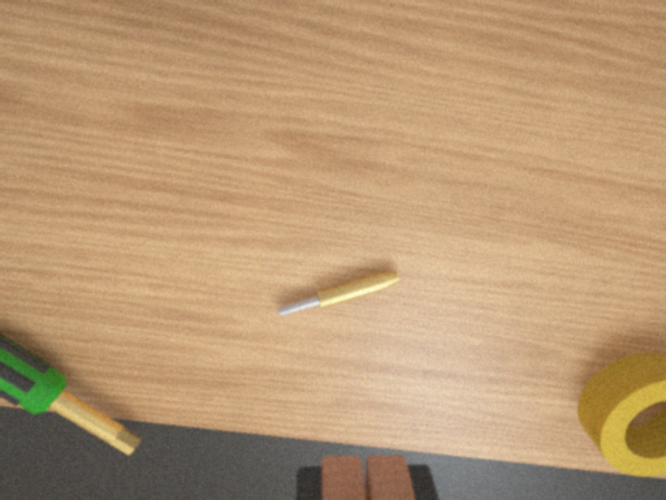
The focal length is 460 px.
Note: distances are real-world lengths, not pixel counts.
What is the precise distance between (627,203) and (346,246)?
0.111 m

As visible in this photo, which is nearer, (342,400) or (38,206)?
(38,206)

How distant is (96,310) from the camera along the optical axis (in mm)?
189

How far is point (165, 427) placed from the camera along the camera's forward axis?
0.213 metres

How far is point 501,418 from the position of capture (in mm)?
215

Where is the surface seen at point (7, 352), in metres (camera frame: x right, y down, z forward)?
(-0.131, 0.041, 0.183)

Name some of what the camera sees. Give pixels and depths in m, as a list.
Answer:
- screwdriver [47, 389]: 0.185 m
- plug [344, 292]: 0.181 m

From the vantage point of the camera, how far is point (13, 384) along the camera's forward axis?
18.0 centimetres

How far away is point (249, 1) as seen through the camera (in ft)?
0.492

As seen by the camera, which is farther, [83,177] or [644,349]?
[644,349]

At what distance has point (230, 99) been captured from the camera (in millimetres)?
161

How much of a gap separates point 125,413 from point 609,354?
22.1 centimetres

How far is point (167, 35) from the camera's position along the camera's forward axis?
15.3cm

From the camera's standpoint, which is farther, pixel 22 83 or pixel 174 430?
pixel 174 430

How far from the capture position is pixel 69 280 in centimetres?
18.4

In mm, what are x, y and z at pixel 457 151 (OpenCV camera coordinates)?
(46, -37, 170)

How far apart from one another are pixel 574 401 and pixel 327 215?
0.147 metres

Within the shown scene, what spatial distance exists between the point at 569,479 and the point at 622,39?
20.4cm
